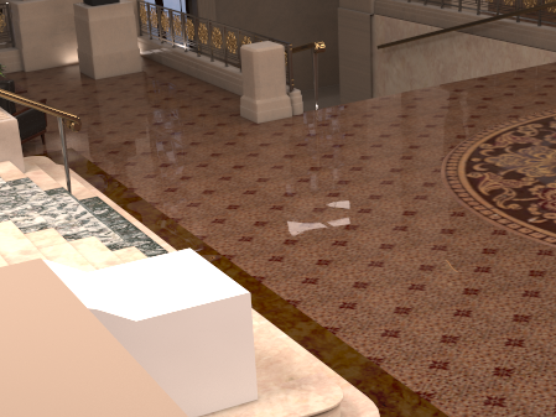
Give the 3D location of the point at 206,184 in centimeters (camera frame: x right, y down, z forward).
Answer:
(-69, -22, 1047)

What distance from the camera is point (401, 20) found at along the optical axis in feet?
59.0

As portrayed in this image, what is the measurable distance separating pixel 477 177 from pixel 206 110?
4.14 meters

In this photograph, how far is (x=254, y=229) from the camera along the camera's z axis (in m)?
9.22

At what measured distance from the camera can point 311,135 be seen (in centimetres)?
1188

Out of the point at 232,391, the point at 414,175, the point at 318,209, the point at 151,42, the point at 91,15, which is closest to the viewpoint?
the point at 232,391

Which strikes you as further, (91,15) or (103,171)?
(91,15)

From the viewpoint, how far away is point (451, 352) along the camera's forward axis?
22.6 ft

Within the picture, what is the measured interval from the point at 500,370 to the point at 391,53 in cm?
1230

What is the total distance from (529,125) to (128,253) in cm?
536

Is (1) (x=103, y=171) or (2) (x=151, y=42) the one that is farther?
(2) (x=151, y=42)

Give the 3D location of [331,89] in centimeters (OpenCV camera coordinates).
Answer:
(125, -281, 2689)

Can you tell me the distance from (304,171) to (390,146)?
1.10 m

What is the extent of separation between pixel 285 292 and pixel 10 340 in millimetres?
3104

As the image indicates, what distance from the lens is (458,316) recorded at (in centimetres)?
738

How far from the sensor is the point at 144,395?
4.53 meters

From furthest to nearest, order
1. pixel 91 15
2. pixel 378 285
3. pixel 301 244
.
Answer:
pixel 91 15 > pixel 301 244 > pixel 378 285

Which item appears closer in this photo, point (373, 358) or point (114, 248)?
point (373, 358)

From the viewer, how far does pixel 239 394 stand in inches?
238

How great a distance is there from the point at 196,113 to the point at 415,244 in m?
5.11

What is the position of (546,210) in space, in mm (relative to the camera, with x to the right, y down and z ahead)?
(2206, 36, 9248)

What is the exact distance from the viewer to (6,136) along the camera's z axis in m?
9.99

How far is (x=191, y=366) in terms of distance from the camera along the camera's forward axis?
586 cm
